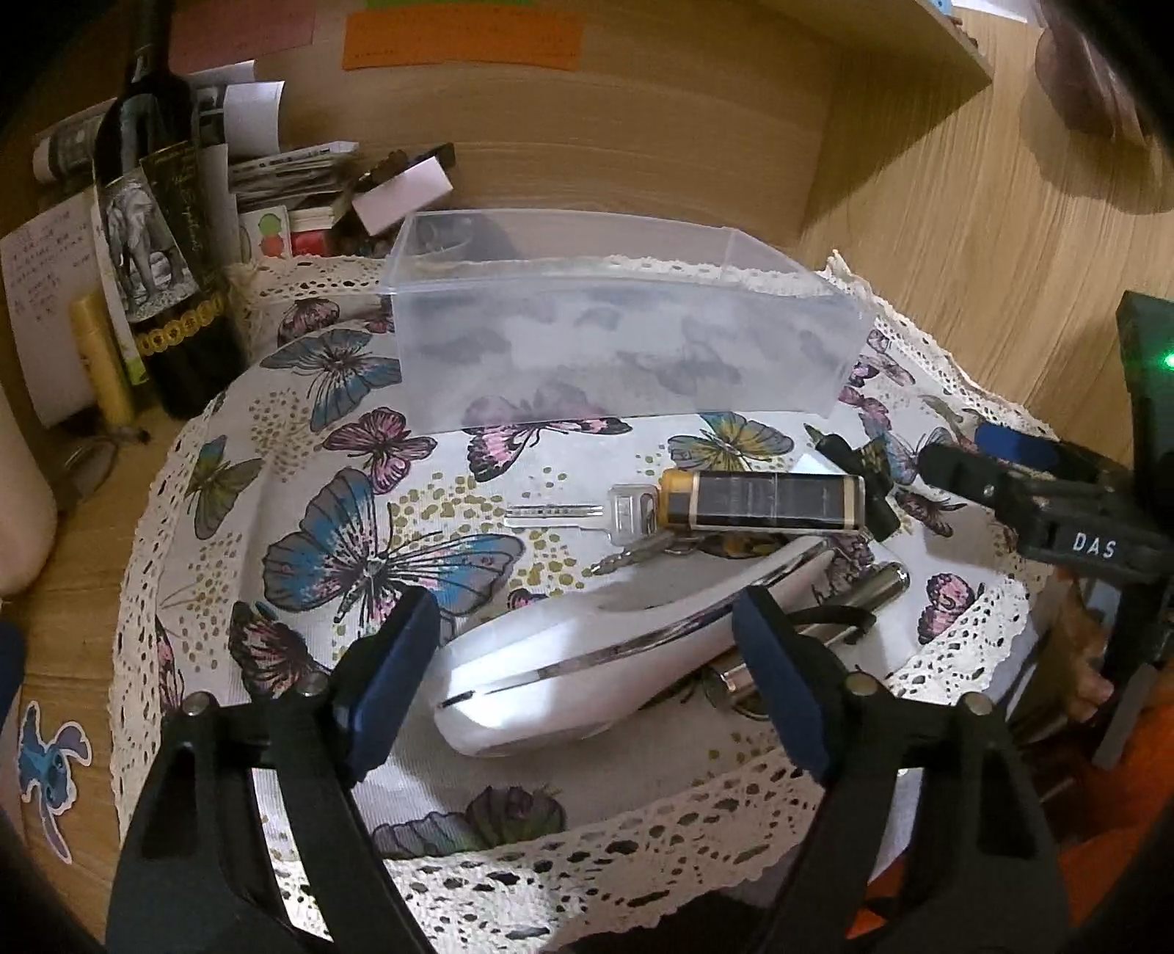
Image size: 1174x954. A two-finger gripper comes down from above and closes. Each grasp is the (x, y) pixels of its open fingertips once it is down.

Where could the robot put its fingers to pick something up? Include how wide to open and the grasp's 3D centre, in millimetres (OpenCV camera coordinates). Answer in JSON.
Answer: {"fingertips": [[643, 480], [834, 597]], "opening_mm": 90, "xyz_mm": [58, 24, 165]}

